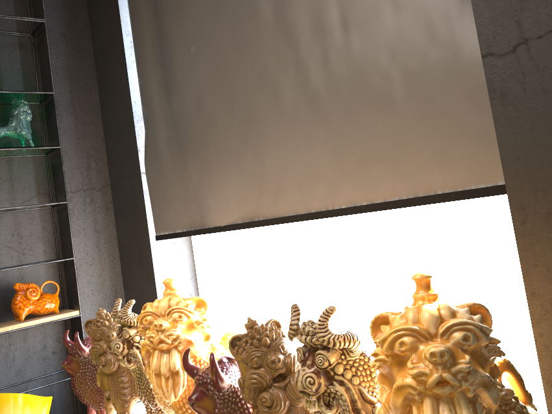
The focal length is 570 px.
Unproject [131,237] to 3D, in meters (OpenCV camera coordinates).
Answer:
(-0.89, 0.19, 3.55)

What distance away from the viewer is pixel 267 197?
2515 mm

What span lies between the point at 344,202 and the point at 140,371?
102cm

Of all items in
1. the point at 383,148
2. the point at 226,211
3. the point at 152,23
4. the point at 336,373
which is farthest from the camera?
the point at 152,23

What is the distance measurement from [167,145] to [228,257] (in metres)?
1.35

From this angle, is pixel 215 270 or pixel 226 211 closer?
pixel 226 211

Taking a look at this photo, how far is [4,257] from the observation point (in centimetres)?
343

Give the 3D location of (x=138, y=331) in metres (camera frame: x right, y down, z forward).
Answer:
(-0.48, 0.43, 2.01)

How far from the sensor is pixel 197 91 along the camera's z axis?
2812 millimetres

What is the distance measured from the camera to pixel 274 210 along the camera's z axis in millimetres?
2488

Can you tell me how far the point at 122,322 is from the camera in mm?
2226

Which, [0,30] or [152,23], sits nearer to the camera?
[152,23]

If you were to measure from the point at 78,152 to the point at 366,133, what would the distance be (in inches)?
86.9

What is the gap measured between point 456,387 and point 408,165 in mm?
967

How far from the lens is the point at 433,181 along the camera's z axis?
1866mm

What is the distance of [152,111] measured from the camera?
3.21 metres

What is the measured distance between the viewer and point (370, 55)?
1997 mm

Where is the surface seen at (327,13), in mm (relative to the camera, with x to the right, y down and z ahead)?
(197, -731, 2132)

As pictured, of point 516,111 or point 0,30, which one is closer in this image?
point 516,111

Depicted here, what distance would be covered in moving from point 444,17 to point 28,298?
2712mm

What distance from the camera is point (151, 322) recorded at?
6.39 ft

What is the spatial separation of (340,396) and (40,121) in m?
2.97

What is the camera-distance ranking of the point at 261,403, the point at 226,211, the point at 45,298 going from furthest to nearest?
the point at 45,298 → the point at 226,211 → the point at 261,403
